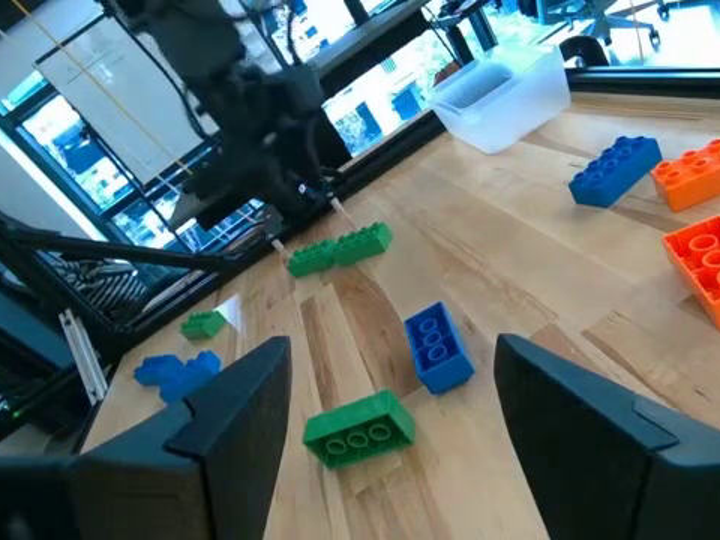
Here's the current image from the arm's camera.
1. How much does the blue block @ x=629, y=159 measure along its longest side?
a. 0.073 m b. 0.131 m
a.
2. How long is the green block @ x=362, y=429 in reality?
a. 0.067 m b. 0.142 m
a.
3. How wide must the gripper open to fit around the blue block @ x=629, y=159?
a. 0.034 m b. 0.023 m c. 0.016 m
a.
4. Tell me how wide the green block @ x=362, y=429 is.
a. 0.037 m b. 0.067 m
a.
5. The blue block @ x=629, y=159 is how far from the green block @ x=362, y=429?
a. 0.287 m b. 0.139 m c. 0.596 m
a.
